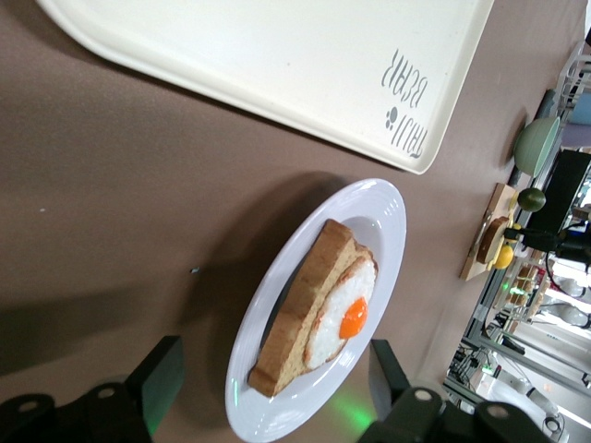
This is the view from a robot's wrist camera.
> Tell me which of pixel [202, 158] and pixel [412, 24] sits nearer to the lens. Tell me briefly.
Pixel [202, 158], it seems.
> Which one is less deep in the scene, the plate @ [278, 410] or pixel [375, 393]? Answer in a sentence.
That would be pixel [375, 393].
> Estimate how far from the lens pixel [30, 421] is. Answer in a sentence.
I'd say 9.3 centimetres.
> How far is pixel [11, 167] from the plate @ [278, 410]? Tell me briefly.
About 23.8 centimetres apart.
